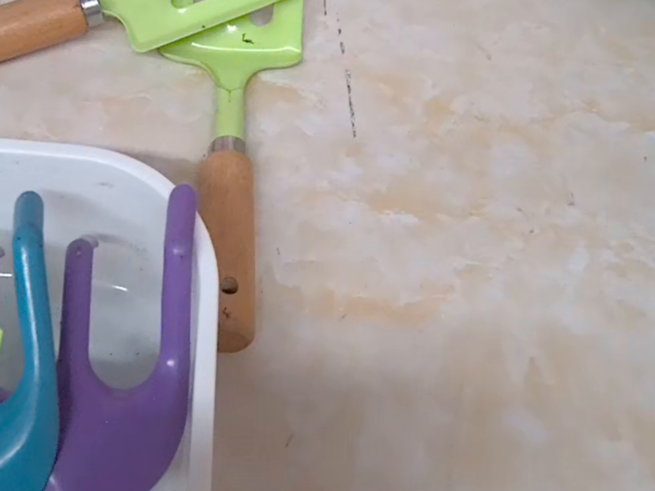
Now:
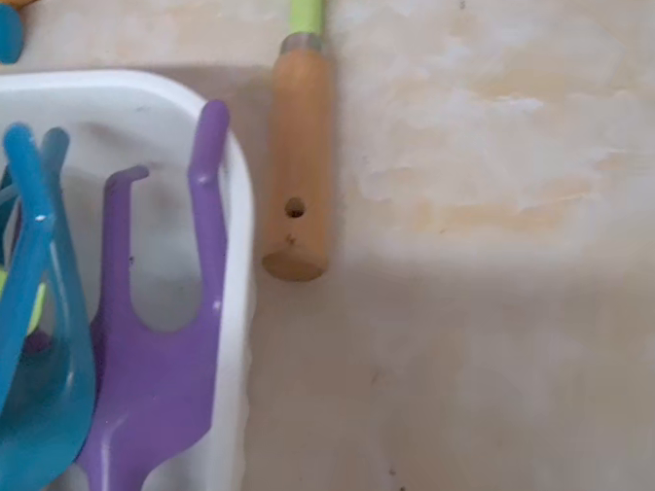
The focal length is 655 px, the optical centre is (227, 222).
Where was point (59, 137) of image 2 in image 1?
[33, 200]
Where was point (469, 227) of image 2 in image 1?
[363, 315]
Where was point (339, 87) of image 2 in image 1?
[254, 187]
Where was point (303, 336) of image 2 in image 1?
[225, 403]
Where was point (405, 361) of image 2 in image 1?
[314, 427]
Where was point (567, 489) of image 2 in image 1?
out of view
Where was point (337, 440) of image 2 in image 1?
out of view
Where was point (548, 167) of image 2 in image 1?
[422, 271]
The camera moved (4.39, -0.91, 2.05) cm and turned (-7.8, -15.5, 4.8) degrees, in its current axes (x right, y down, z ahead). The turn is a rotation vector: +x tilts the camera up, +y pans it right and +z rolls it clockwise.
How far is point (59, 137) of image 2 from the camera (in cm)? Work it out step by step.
Match in image 1: (33, 200)
Lens distortion: small
Without the rotation = (33, 200) rotated by (7.8, 15.5, -4.8) degrees = (210, 121)
Shift in x = 210 − 59 = 151 px
Pixels from centre = 210 − 227 = -17 px
Depth = (focal length × move right − pixels from centre × move ahead) ÷ shift = (655 × 4.39 − (-17) × 2.05) ÷ 151 = (2875.45 − (-34.85)) ÷ 151 = 2910.3 ÷ 151 = 19.3 cm
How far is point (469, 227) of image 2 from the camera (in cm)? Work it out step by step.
Match in image 1: (363, 315)
Lens distortion: small, but non-square pixels can throw off triangulation
Estimated depth ≈ 22.4 cm
